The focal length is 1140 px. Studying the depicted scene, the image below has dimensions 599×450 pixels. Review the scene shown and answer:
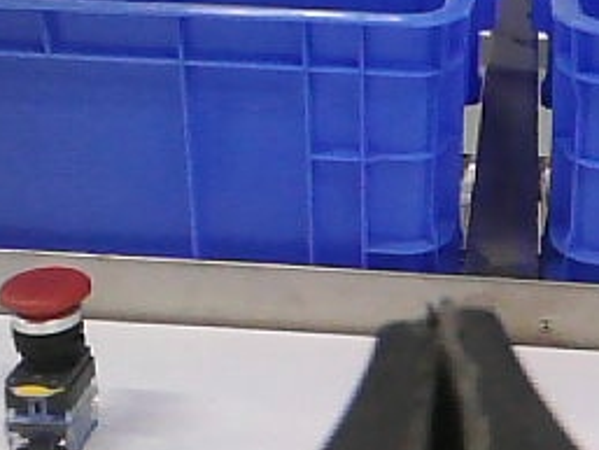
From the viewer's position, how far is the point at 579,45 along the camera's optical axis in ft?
1.77

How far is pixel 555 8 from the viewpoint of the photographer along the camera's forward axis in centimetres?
55.1

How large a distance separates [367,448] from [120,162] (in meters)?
0.55

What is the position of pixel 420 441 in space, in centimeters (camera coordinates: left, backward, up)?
(-0.9, -9.0, -1.6)

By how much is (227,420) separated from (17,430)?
92 mm

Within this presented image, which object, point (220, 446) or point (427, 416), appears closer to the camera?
point (427, 416)

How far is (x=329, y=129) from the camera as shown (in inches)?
23.12

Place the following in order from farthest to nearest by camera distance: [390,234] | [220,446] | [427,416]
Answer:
[390,234]
[220,446]
[427,416]

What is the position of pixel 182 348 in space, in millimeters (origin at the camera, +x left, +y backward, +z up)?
(59, -618, -63)

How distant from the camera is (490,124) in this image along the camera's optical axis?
0.76 metres

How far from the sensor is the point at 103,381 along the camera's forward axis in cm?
59.1

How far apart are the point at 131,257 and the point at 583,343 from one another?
247 mm

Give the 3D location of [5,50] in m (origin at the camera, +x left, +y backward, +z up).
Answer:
(0.149, -0.599, 0.090)

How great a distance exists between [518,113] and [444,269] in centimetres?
20.1

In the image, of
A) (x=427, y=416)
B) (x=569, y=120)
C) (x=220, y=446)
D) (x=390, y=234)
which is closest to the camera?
(x=427, y=416)

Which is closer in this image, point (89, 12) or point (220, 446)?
point (220, 446)

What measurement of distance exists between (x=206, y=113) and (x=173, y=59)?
33 millimetres

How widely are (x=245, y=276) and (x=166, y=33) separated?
0.454 ft

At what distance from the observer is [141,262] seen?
639 millimetres

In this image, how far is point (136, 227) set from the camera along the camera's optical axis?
0.64m

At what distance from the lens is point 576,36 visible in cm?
53.6

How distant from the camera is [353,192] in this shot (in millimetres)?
604

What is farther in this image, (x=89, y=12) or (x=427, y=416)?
(x=89, y=12)
